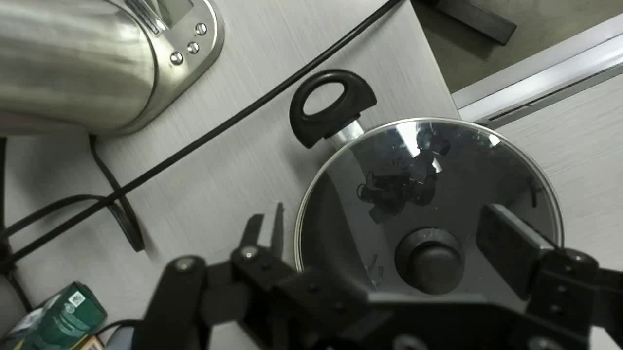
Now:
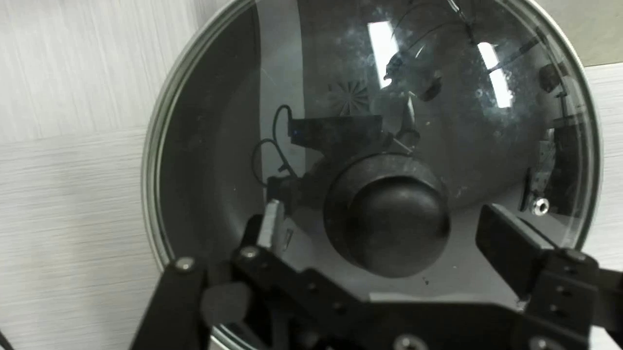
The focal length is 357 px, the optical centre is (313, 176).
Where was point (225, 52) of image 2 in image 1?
[322, 195]
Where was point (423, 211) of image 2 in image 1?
[447, 260]
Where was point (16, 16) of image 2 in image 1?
[192, 187]
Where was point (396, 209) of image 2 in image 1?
[433, 262]
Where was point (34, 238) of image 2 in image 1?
hidden
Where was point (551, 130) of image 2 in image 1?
[517, 185]
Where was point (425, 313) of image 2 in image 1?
on the gripper
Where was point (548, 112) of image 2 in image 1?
[512, 176]
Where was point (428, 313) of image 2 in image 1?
on the gripper
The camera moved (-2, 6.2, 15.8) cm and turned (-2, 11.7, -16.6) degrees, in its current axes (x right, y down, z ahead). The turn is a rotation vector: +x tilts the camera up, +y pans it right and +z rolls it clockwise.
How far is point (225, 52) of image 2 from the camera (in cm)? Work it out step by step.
Match in image 1: (322, 195)
Lens distortion: small
Corrected for the turn = (322, 195) rotated by (2, -11.7, 16.6) degrees = (245, 174)
Shift in y = 174 - 52 = 122 px
Pixels from centre = 174 - 176 = -2 px
Depth = (focal length × move down - pixels from centre × move ahead) / shift = (357 × 6.2 - (-2) × 15.8) / 122 = (2213.4 - (-31.6)) / 122 = 2245 / 122 = 18.4 cm
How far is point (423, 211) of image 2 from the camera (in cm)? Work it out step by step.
Match in image 1: (447, 260)
Lens distortion: small
Corrected for the turn = (447, 260) rotated by (2, -11.7, 16.6) degrees = (343, 266)
Shift in x = 343 - 423 = -80 px
Pixels from centre = 343 - 313 = 30 px
Depth = (focal length × move right - pixels from centre × move ahead) / shift = (357 × (-2) - 30 × 15.8) / (-80) = (-714 - 474) / (-80) = -1188 / (-80) = 14.8 cm
